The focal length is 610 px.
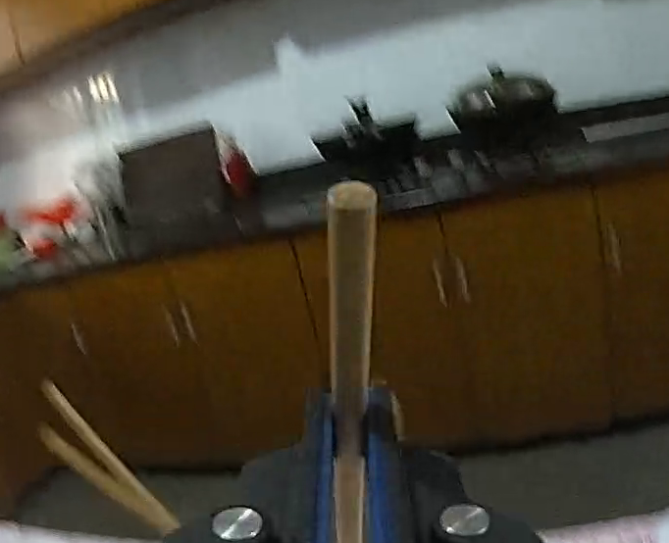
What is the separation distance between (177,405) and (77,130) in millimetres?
1226

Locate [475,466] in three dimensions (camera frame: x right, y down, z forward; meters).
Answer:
(0.386, 0.539, 1.573)

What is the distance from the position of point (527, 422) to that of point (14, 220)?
226.4 cm

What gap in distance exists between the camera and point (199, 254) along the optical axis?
5.271ft

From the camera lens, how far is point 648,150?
131.6 cm

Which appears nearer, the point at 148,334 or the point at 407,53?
the point at 148,334

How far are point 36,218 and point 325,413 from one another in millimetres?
2464

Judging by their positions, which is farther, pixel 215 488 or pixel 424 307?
pixel 215 488

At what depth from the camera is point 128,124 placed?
2.188 metres

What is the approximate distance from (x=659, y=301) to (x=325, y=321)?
868 mm

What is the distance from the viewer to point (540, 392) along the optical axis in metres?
1.506

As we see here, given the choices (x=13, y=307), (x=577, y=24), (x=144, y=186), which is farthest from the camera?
(x=144, y=186)

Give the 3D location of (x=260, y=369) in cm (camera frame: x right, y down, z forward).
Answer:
(-20.7, 27.3, 166.6)

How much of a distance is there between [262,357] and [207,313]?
19.6 centimetres

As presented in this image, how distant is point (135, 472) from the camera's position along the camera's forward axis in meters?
1.945

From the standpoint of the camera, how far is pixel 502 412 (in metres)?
1.547

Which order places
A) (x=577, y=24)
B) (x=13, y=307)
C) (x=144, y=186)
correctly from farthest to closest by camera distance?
(x=144, y=186) > (x=13, y=307) > (x=577, y=24)

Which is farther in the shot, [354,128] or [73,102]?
[73,102]

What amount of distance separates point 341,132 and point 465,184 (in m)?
0.376

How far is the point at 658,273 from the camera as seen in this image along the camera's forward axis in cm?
133.5

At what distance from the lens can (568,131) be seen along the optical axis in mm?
1781

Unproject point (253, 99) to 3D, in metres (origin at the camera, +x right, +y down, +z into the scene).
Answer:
(-0.285, -0.602, 2.042)

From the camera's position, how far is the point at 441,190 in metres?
1.436
